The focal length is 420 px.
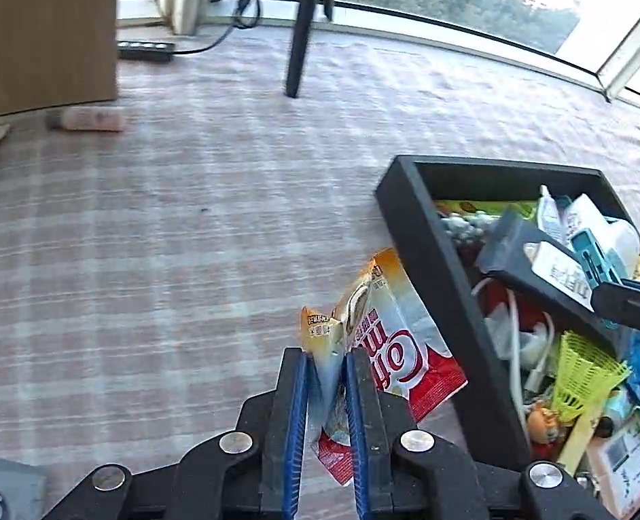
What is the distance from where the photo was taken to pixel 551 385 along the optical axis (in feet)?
0.930

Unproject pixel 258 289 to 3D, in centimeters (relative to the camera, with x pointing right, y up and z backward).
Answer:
(-4.7, -2.3, -32.1)

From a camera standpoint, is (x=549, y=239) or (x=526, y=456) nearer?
(x=526, y=456)

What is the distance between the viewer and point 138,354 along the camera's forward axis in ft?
0.889

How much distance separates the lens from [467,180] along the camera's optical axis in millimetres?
368

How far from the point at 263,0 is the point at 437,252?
413mm

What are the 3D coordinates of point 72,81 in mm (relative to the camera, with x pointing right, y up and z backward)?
(-230, 162, -314)

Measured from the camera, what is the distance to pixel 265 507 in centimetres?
6.4

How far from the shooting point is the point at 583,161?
0.570m

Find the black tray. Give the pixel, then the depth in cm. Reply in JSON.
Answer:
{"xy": [443, 294], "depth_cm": 29.2}

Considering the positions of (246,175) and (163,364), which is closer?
(163,364)

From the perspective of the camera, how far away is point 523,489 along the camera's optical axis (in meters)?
0.064

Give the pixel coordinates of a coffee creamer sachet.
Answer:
(389, 335)

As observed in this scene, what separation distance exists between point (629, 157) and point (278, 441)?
0.883 meters

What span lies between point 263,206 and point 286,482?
30.3cm

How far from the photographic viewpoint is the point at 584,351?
0.270m

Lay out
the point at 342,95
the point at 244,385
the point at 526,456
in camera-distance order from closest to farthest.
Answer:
the point at 526,456, the point at 244,385, the point at 342,95

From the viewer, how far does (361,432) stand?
8.4 cm

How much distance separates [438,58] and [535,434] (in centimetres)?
53.0
